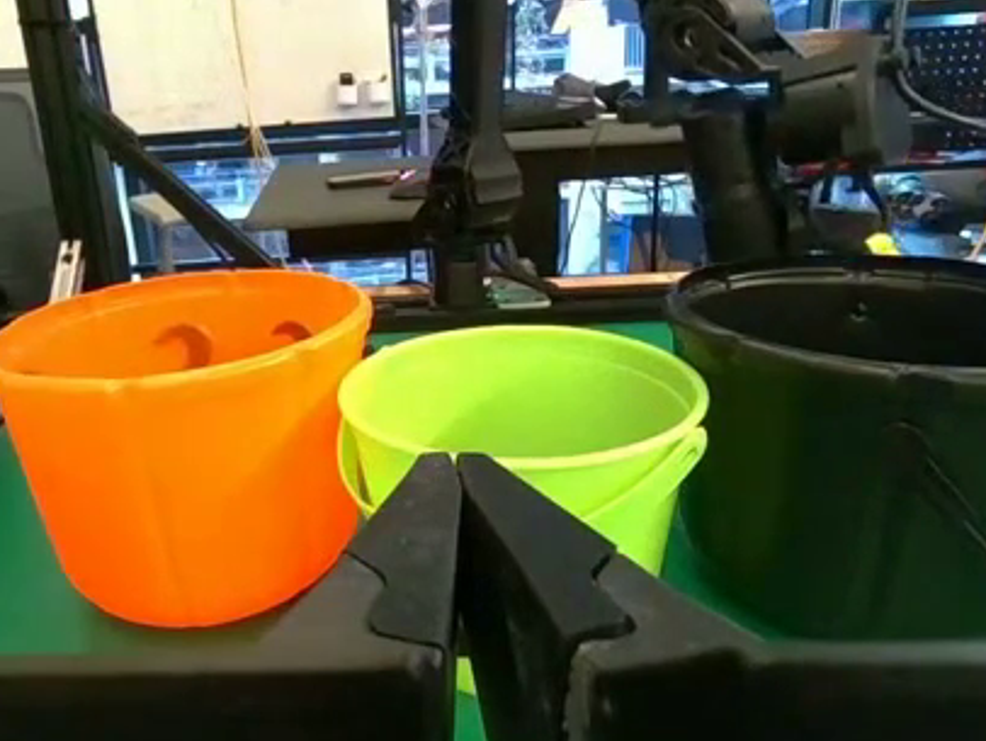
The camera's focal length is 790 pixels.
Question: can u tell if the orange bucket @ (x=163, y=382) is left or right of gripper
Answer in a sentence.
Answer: Aligning the TCP with the orange bucket @ (x=163, y=382) requires a shift to the left.

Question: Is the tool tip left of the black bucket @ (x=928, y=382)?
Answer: Yes

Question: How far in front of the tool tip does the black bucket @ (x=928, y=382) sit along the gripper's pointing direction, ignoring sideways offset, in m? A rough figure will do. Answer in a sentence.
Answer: The axial distance from the jaws to the black bucket @ (x=928, y=382) is 0.14m.

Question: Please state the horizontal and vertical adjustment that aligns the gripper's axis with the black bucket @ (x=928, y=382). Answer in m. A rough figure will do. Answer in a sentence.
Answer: To center the black bucket @ (x=928, y=382) on the tool axis, the gripper moves 0.16m to the right and 0.04m down.

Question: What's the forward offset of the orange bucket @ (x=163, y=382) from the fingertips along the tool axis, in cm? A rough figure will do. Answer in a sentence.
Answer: Looking down the gripper's axis, the fingertips are behind the orange bucket @ (x=163, y=382) by 17cm.

